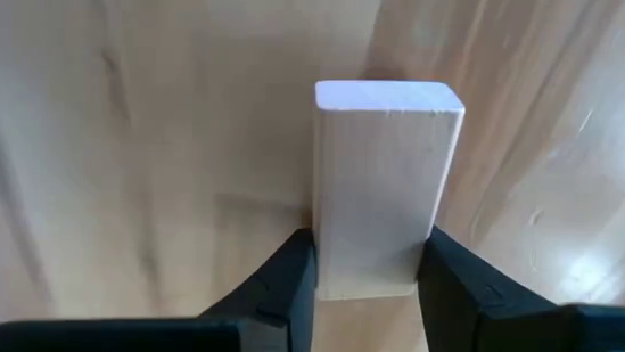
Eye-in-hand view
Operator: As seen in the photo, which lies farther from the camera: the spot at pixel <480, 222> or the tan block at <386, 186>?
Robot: The spot at pixel <480, 222>.
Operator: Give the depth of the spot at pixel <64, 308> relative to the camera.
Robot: 0.139 m.
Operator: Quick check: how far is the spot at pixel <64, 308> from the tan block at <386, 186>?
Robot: 0.131 m.
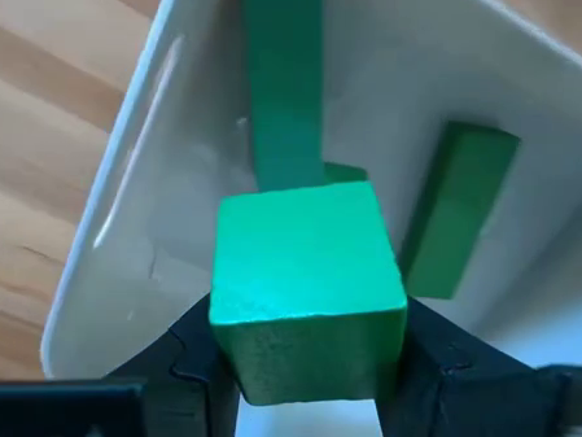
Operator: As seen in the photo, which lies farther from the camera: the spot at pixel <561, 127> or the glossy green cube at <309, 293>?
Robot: The spot at pixel <561, 127>.
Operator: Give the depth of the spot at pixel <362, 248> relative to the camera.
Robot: 0.076 m.
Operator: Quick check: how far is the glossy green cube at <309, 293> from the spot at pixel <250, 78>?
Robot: 0.092 m.
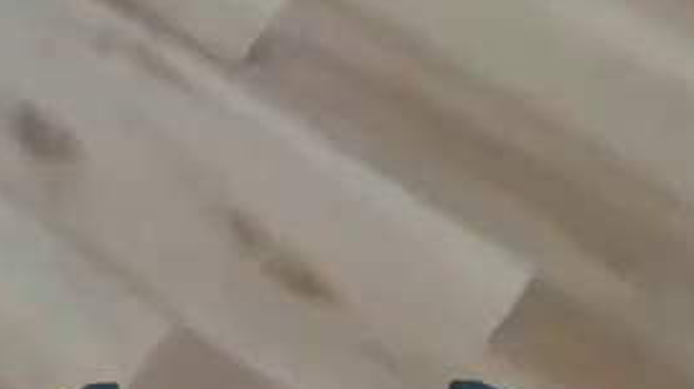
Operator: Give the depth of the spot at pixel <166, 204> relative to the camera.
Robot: 0.339 m.
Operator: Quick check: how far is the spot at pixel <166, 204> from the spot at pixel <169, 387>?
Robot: 0.076 m.
